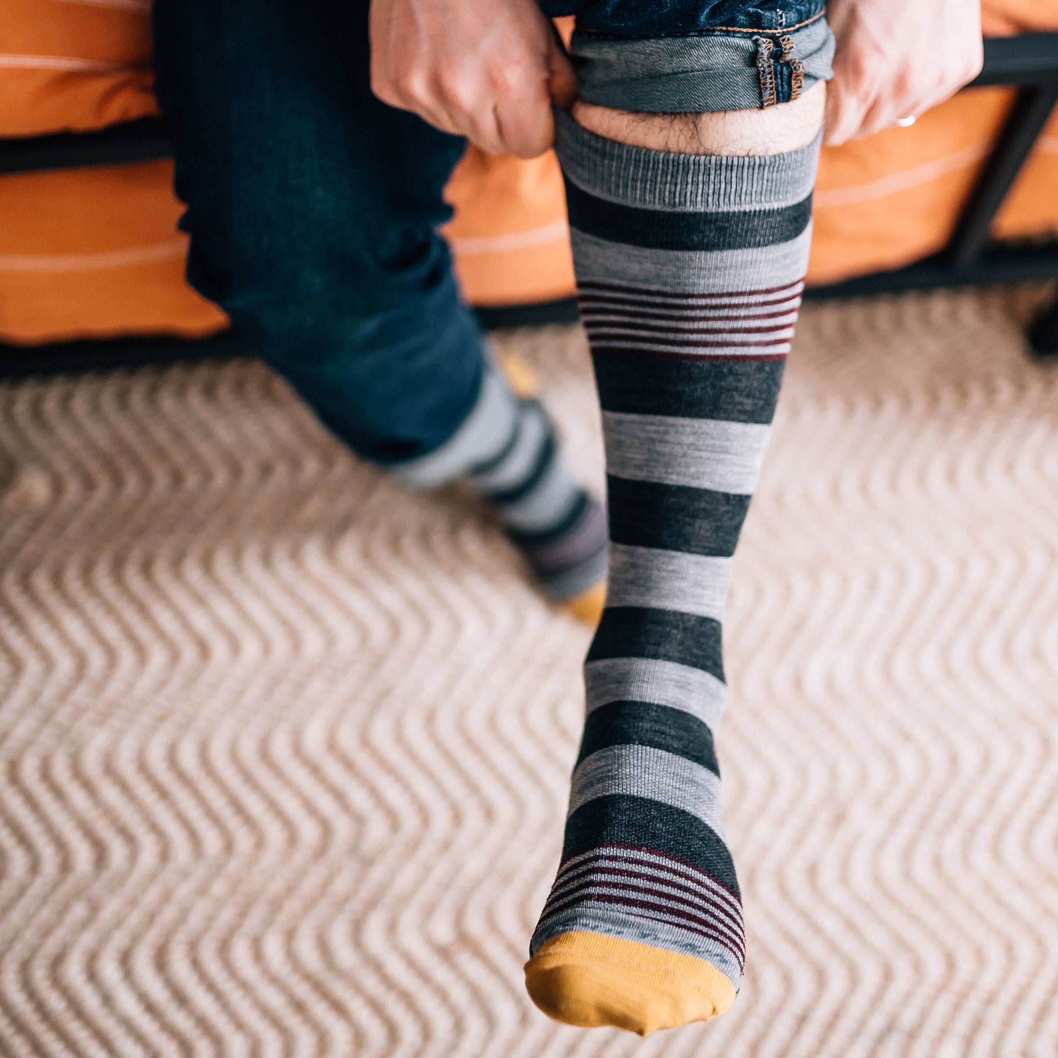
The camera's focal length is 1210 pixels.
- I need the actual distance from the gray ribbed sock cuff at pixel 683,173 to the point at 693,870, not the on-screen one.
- 371mm
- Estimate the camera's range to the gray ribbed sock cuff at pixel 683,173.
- 644mm
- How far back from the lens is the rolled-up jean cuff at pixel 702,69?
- 622mm
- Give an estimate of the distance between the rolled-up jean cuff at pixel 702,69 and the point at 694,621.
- 306mm
